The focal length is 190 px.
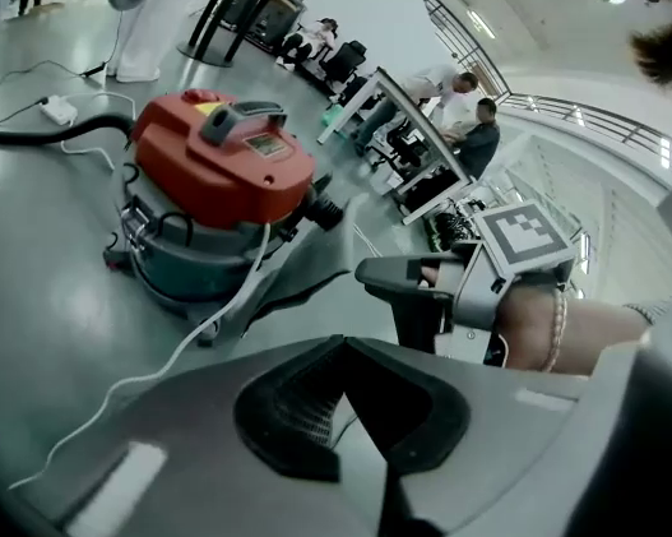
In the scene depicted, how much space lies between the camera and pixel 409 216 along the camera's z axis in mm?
1735

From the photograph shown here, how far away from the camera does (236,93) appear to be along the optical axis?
3.112 ft

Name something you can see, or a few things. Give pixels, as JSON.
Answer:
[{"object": "black hose", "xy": [24, 137]}]

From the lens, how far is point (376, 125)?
6.130ft

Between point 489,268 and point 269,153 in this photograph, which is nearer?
point 489,268

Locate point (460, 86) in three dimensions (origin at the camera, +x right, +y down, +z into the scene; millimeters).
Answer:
(1151, -1643, 1098)

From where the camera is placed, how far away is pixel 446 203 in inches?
92.08

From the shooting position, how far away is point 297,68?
2234 mm

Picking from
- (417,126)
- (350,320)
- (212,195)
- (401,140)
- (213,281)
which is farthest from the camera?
(401,140)

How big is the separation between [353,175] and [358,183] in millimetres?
90

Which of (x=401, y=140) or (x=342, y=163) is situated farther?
(x=401, y=140)

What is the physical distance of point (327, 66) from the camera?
7.082 ft

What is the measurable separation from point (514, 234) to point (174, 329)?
0.607 m

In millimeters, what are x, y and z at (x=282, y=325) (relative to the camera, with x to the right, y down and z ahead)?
(-165, 179, 582)

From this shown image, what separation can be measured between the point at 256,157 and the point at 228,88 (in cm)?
149.8

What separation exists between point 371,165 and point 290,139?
2.126 meters

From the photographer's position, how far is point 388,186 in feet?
5.315

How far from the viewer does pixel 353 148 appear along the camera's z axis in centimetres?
193.1
